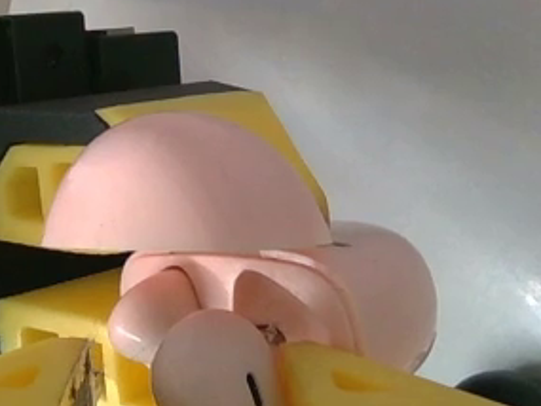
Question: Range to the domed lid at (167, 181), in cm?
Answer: 9.1 cm.

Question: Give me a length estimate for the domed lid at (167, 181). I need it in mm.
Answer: 34 mm.

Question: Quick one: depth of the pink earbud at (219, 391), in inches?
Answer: 3.2 in.

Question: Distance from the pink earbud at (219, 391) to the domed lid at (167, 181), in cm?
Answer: 2.5 cm.

